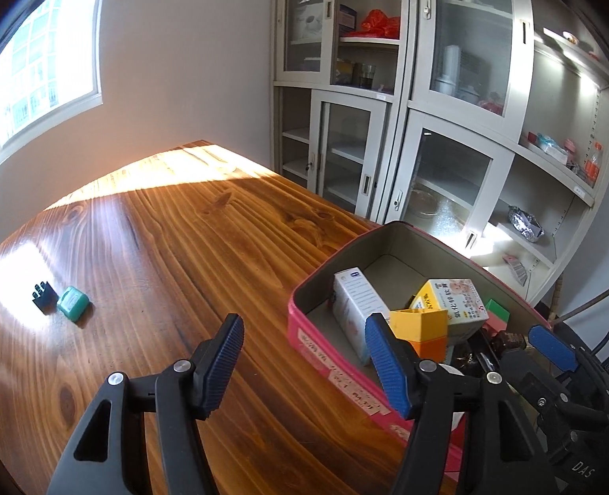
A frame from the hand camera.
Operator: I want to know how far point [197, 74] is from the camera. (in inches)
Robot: 36.3 inches.
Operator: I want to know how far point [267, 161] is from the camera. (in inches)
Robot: 60.5 inches.
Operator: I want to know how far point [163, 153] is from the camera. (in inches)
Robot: 24.0 inches.
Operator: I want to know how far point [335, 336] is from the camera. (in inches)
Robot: 8.4 inches.
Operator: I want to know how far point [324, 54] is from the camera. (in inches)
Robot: 34.6 inches.
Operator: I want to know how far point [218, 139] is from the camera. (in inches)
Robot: 48.0 inches.
